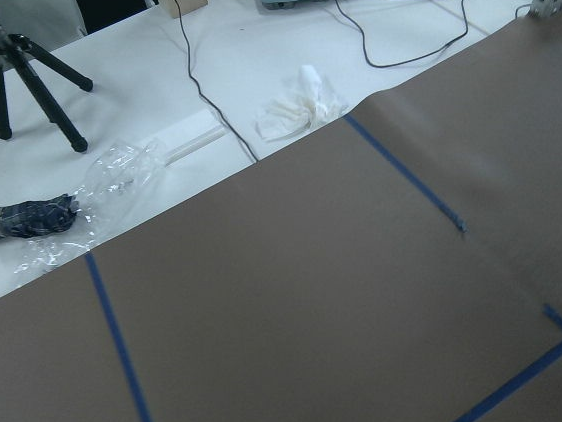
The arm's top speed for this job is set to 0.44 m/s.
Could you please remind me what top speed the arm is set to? 0.44 m/s
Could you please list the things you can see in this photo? Brown sheet, blue strips, crumpled white item, clear plastic bag, black tripod-like legs, cables
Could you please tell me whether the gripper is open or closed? I can't tell, because no gripper is visible in the photo.
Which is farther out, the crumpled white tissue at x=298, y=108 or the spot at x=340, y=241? The crumpled white tissue at x=298, y=108, I'd say.
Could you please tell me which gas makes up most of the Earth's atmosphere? Nitrogen
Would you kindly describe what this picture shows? A white surface is partly covered by a large brown sheet marked with blue strips, with a crumpled white item, a clear plastic bag, thin dark cables and black tripod-like legs beyond it.
